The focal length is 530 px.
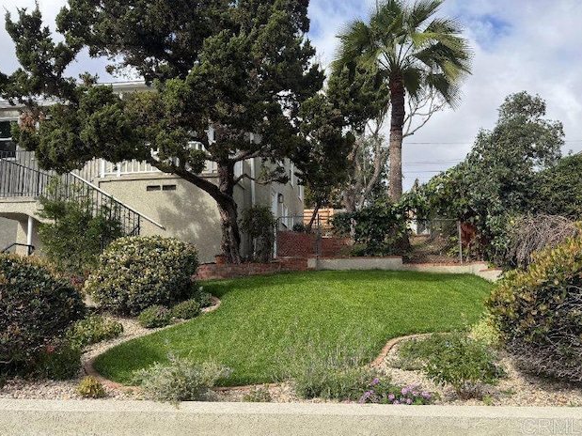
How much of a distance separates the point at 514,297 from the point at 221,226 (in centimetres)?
947

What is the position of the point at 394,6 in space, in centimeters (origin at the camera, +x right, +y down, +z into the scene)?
(297, -609, 1516)

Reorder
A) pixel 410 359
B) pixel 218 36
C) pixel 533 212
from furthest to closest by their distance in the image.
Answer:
pixel 533 212 > pixel 218 36 > pixel 410 359

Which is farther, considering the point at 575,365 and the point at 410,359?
the point at 410,359

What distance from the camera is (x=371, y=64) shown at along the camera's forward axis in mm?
14490

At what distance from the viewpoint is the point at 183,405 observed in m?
4.90

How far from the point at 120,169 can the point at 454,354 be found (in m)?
11.8

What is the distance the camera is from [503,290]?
238 inches

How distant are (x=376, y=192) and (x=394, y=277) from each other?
24861mm

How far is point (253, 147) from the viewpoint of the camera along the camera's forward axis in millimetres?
12062

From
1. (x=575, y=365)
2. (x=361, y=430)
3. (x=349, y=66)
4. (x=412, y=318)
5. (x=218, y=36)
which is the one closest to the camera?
(x=361, y=430)

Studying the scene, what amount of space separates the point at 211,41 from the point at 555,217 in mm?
7280

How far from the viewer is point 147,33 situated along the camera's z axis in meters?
12.5

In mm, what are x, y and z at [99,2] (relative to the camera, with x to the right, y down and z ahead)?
(-4437, -4992, 12263)

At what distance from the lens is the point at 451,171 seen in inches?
554

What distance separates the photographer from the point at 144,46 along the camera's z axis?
12.8 meters

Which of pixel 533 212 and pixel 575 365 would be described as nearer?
pixel 575 365

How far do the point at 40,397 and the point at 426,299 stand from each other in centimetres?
671

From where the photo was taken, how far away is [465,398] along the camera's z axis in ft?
17.9

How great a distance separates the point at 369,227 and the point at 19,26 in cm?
945

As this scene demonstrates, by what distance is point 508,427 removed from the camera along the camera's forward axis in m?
4.45

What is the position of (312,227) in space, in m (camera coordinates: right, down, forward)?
(0.71, 0.32, 17.34)

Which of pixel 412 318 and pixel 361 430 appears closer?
pixel 361 430
